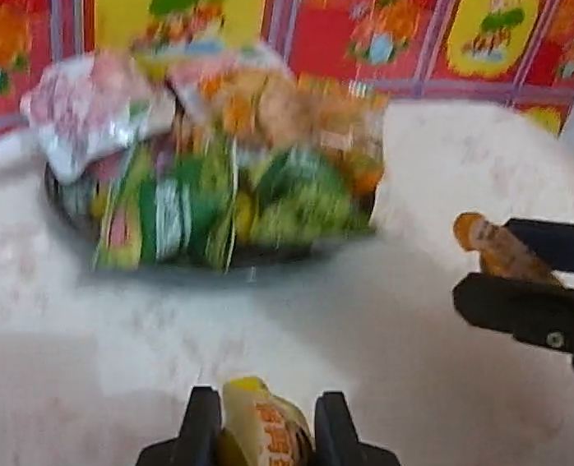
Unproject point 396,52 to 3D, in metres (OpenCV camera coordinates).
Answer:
(0.092, -0.151, 0.394)

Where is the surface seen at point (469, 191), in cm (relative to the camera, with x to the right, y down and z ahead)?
(12.1, -2.9, 31.9)

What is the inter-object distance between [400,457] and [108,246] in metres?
0.135

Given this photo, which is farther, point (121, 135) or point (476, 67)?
point (476, 67)

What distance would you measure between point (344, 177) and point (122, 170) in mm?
103

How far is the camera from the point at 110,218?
0.184 meters

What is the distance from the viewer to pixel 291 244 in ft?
0.679

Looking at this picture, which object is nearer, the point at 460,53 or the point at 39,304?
the point at 39,304

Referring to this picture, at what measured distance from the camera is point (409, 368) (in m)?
0.202

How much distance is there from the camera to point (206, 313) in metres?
0.207

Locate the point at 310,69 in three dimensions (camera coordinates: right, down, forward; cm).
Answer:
(1.9, -12.5, 37.1)

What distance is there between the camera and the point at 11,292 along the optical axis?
19.6 centimetres

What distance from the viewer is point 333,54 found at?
37.0cm

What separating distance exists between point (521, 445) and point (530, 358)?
5.0 cm

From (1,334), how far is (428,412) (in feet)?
0.577

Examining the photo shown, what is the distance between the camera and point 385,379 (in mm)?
196

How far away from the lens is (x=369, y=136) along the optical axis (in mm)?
241

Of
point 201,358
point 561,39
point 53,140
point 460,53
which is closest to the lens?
point 201,358

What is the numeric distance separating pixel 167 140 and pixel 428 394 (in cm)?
17.2

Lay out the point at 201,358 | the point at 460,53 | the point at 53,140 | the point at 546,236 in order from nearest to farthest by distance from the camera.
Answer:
the point at 546,236
the point at 201,358
the point at 53,140
the point at 460,53

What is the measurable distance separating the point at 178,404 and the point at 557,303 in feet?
0.435

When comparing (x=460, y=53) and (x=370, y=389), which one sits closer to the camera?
(x=370, y=389)

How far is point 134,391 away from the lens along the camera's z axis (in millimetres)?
172
